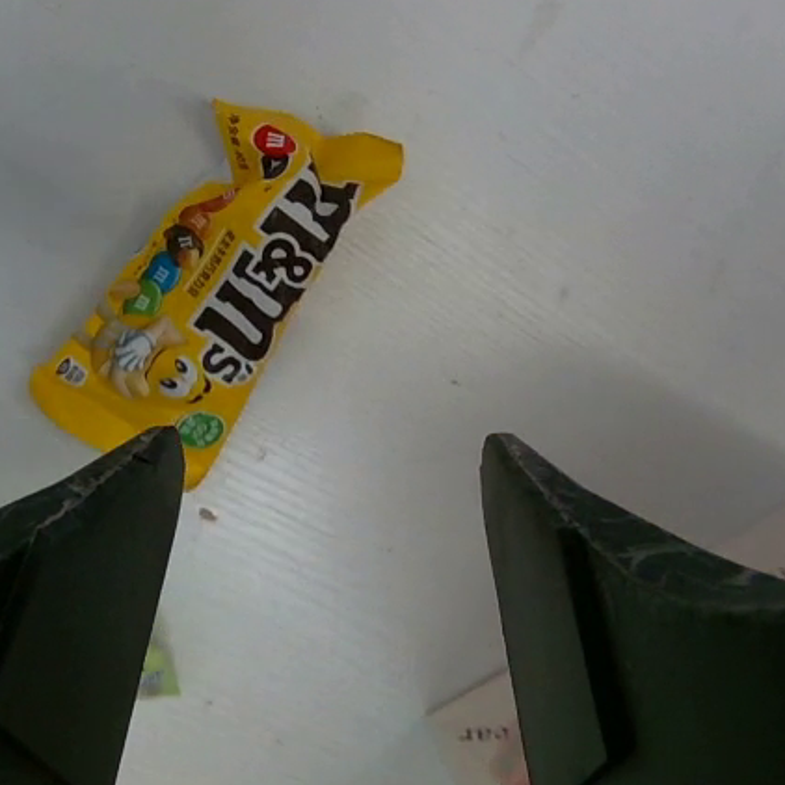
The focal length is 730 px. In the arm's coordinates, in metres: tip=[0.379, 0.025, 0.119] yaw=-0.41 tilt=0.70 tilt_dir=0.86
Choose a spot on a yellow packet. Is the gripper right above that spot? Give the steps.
Yellow packet: pixel (172, 350)
Going straight down, the gripper lands at: (273, 362)
Gap right in the image ≈ -0.030 m
Gap up in the image ≈ 0.004 m
Image right, in the arm's axes = (cos(yaw), sin(yaw)) = (cos(-0.41), sin(-0.41)) = (0.917, -0.399)
Image up, in the arm's axes = (-sin(yaw), cos(yaw)) = (0.399, 0.917)
Move = gap right × image right + gap up × image up = -0.030 × (0.917, -0.399) + 0.004 × (0.399, 0.917) = (-0.026, 0.016) m
Goal = tip + move = (0.379, 0.025) + (-0.026, 0.016) = (0.353, 0.041) m
Length of the move = √((-0.026)² + 0.016²) = 0.031 m
Lined up (within 0.02 m)? 0.031 ≥ 0.02, so no
